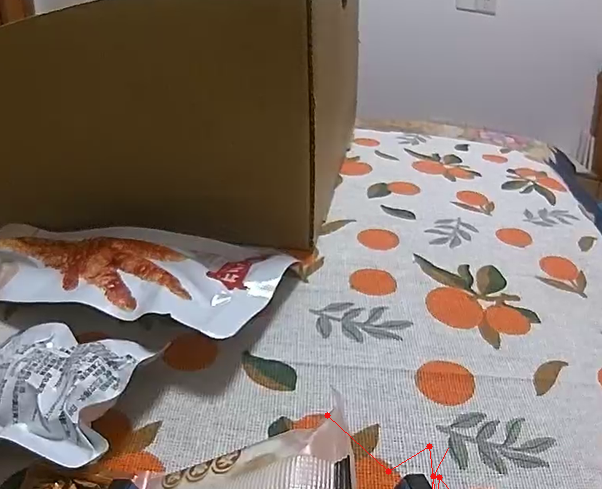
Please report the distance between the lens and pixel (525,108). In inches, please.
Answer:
79.1
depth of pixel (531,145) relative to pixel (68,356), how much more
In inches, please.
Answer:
47.0
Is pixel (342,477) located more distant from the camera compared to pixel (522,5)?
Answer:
no
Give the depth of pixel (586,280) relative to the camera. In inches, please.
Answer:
8.3
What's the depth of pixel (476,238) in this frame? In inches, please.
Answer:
9.6
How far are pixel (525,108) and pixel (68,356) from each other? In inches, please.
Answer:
89.1
